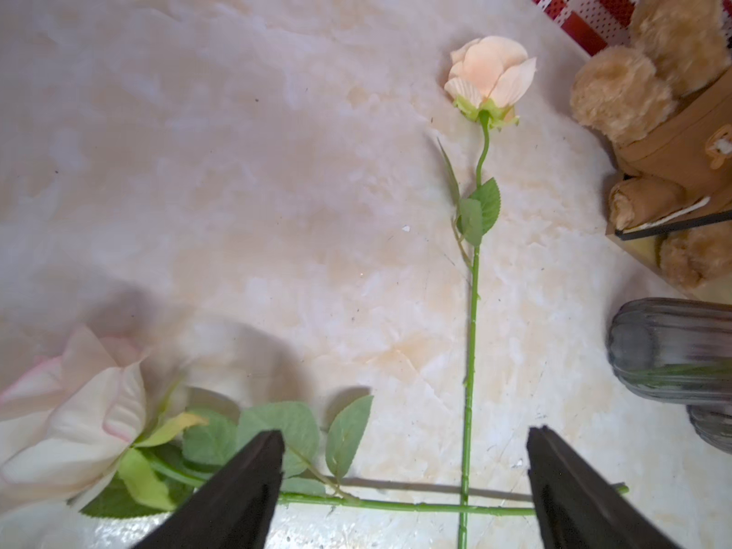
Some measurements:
How close are the fingertips to the white-pink rose at x=69, y=427, distance-wise? (Unit: cm) No need to be exact.
=> around 15 centimeters
Could you tell me the side and height adjustment to line the gripper up with the brown teddy bear at x=681, y=142? (Unit: cm) No need to be exact.
=> right: 28 centimeters and up: 6 centimeters
How far does the TCP still need to travel forward to reach the level of the peach rose at x=490, y=78? (Unit: cm) No need to be exact.
=> around 25 centimeters
